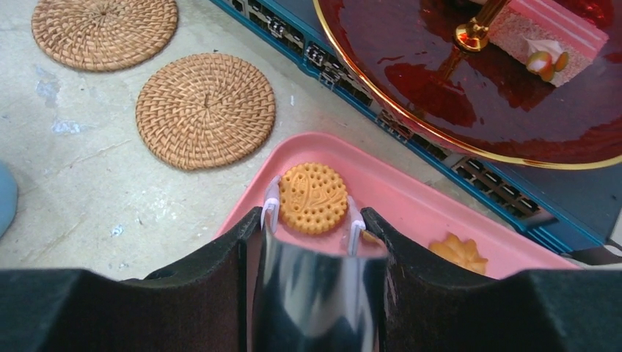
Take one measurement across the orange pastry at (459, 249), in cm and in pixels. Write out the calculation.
Actual span ~ 3.2 cm
Opposite edges: (441, 242), (487, 262)
Span in pixels = sqrt((487 - 441)**2 + (262 - 242)**2) = 50 px
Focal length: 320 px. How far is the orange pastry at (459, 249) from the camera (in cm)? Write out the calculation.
Distance = focal length * actual span / span in pixels = 320 * 3.2 / 50 = 20.5 cm
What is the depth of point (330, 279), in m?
0.095
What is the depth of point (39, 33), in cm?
24.1
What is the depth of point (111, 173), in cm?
21.1
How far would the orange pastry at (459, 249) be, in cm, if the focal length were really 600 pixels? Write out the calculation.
Distance = focal length * actual span / span in pixels = 600 * 3.2 / 50 = 38.4 cm
